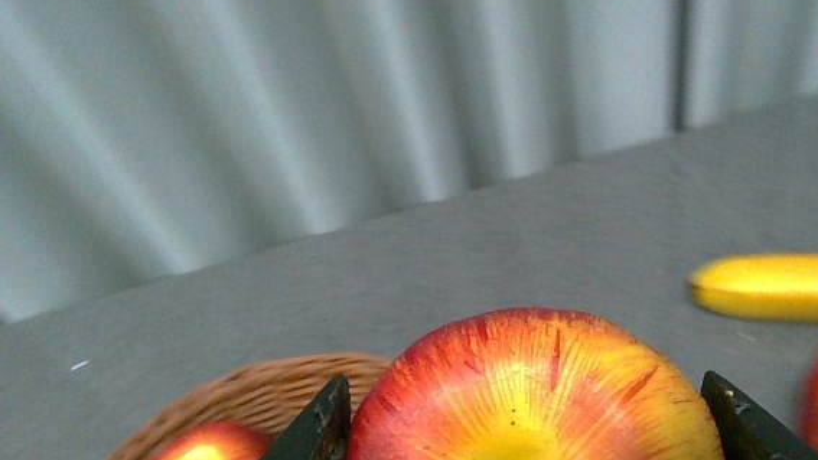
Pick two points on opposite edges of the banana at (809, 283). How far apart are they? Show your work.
True span ≈ 4.2 cm
Opposite edges: (804, 321), (814, 254)
Span in the image = sqrt((814 - 804)^2 + (321 - 254)^2) = 68 px
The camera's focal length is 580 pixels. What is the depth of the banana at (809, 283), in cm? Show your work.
Depth = focal length * true span / span in the image = 580 * 4.2 / 68 = 35.8 cm
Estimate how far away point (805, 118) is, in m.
0.529
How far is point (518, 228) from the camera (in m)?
0.490
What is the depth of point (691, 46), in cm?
50.8
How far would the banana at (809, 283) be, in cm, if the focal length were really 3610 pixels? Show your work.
Depth = focal length * true span / span in the image = 3610 * 4.2 / 68 = 223.0 cm
